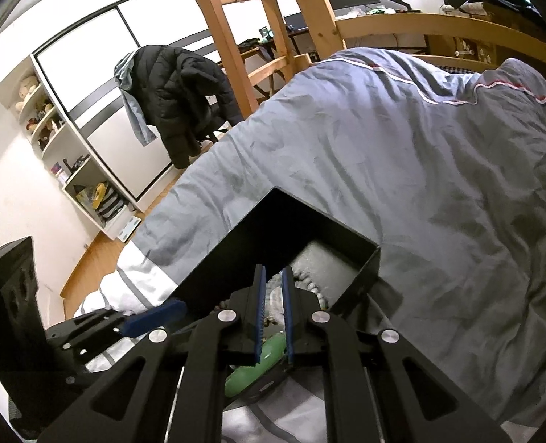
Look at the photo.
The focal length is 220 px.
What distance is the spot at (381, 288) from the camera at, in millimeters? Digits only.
181
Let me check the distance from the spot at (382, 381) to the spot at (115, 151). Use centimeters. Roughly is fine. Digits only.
208
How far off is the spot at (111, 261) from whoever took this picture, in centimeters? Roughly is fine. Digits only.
151
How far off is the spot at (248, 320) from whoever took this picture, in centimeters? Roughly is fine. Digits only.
8
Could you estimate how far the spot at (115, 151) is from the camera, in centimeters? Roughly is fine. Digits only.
148
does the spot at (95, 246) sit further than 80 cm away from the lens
yes
